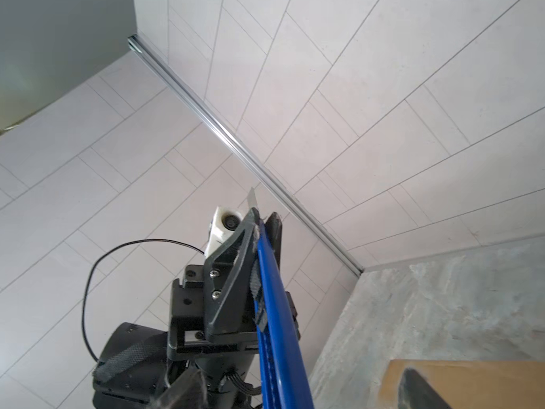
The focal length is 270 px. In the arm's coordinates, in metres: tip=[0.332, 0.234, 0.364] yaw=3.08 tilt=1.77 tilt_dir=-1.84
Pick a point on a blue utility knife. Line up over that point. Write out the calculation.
Blue utility knife: at (278, 325)
Where the gripper would land: (300, 393)
Gap right in the image: about 0.000 m
Gap up in the image: about 0.028 m
Image right, in the arm's axes = (cos(yaw), sin(yaw)) = (cos(3.08), sin(3.08)) = (-0.998, 0.062)
Image up, in the arm's axes = (-sin(yaw), cos(yaw)) = (-0.062, -0.998)
Move = gap right * image right + gap up * image up = 0.000 * (-0.998, 0.062) + 0.028 * (-0.062, -0.998) = (-0.002, -0.028) m
Target = tip + move = (0.332, 0.234) + (-0.002, -0.028) = (0.330, 0.206) m
Length of the move = sqrt((-0.002)^2 + (-0.028)^2) = 0.028 m
Already lined up (within 0.02 m)? 0.028 >= 0.02, so no
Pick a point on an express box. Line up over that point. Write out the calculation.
Express box: at (505, 390)
Where the gripper would land: (300, 393)
Gap right in the image: about 0.057 m
Gap up in the image: about 0.102 m
Image right, in the arm's axes = (cos(yaw), sin(yaw)) = (cos(3.08), sin(3.08)) = (-0.998, 0.062)
Image up, in the arm's axes = (-sin(yaw), cos(yaw)) = (-0.062, -0.998)
Move = gap right * image right + gap up * image up = 0.057 * (-0.998, 0.062) + 0.102 * (-0.062, -0.998) = (-0.063, -0.098) m
Target = tip + move = (0.332, 0.234) + (-0.063, -0.098) = (0.269, 0.136) m
Length of the move = sqrt((-0.063)^2 + (-0.098)^2) = 0.117 m
Already lined up (within 0.02 m)? 0.117 >= 0.02, so no
